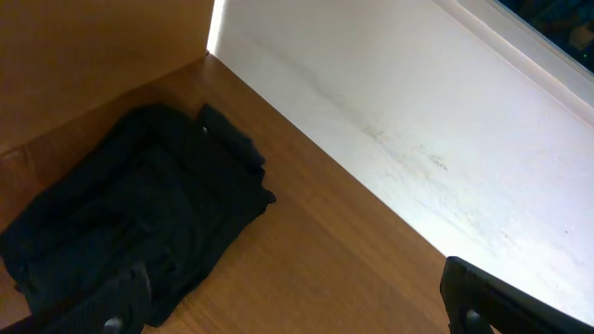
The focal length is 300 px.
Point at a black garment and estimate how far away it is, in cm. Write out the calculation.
Pixel: (153, 204)
Opposite edges: (77, 165), (199, 282)
Apparent span = sqrt((199 - 77)**2 + (282 - 165)**2) = 169 px
Real span ~ 23.3 cm
Distance = focal length * real span / apparent span = 300 * 23.3 / 169 = 41.4 cm
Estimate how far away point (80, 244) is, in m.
0.367
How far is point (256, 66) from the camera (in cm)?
65.5
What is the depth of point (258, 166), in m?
0.573
